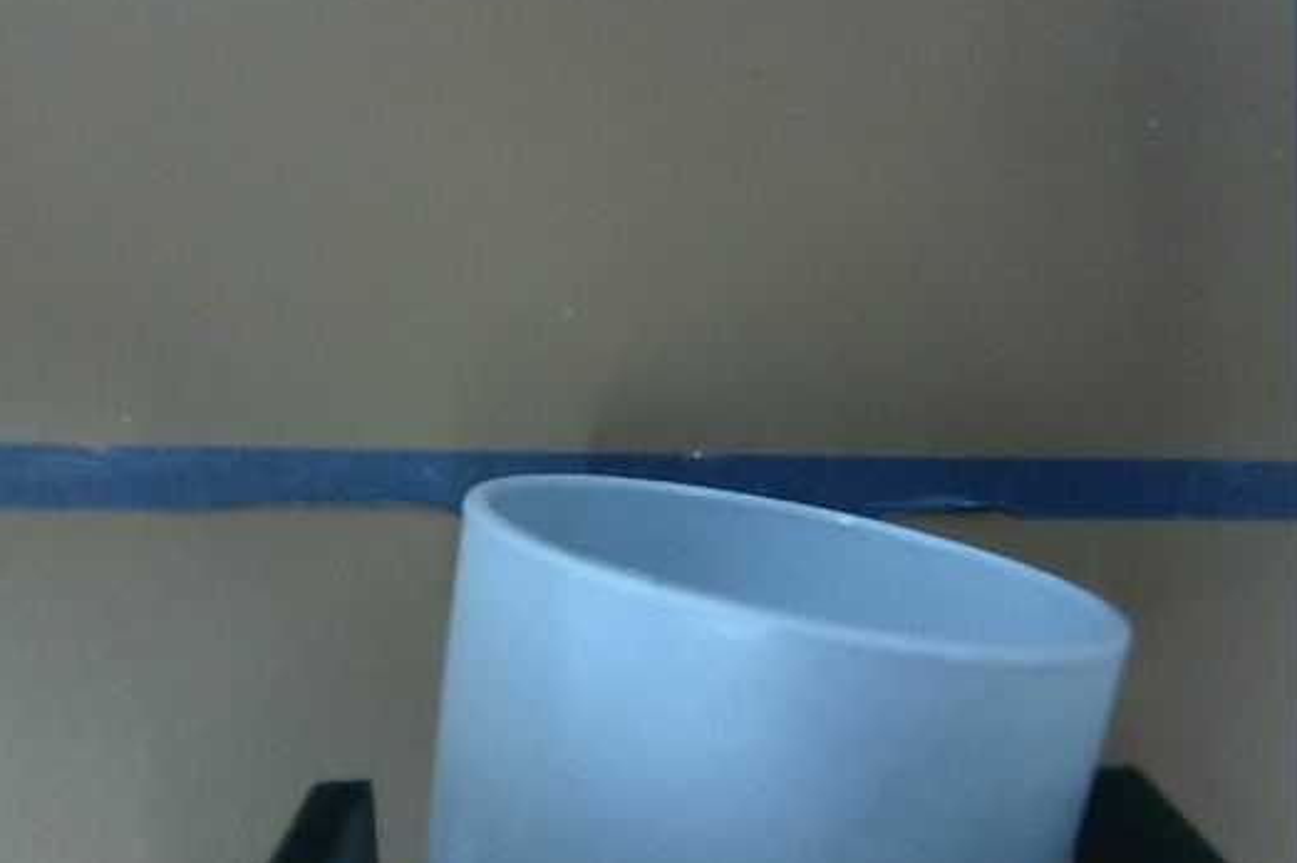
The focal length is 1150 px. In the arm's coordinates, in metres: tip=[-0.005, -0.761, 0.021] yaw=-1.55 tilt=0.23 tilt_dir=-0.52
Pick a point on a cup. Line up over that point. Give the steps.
Cup: pixel (777, 779)
Spot straight below the gripper: (718, 800)
Gap right in the picture ~ -0.003 m
Gap up in the picture ~ 0.014 m
Picture right, in the arm's axes = (cos(yaw), sin(yaw)) = (cos(-1.55), sin(-1.55)) = (0.021, -1.000)
Picture up, in the arm's axes = (-sin(yaw), cos(yaw)) = (1.000, 0.021)
Move = gap right * picture right + gap up * picture up = -0.003 * (0.021, -1.000) + 0.014 * (1.000, 0.021) = (0.014, 0.003) m
Target = tip + move = (-0.005, -0.761) + (0.014, 0.003) = (0.009, -0.758) m
Distance to move = sqrt(0.014**2 + 0.003**2) = 0.014 m
Lined up before the move (within 0.02 m)? 0.014 < 0.02, so yes
